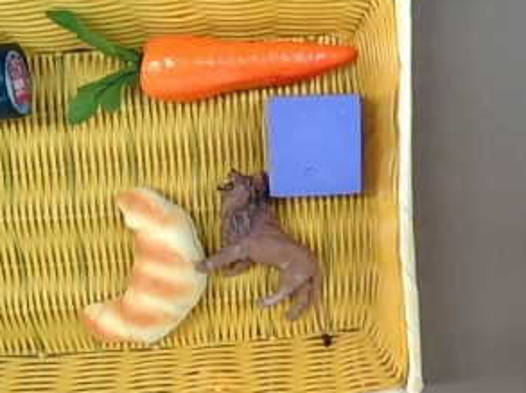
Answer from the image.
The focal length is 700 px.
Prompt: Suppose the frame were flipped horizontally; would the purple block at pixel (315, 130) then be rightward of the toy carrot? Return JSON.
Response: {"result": "no"}

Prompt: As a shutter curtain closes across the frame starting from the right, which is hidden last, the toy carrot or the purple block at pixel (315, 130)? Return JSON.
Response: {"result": "the toy carrot"}

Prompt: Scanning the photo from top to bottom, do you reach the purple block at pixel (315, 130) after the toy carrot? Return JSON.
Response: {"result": "yes"}

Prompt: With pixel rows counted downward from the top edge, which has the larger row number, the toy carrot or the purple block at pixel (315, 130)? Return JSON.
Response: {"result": "the purple block"}

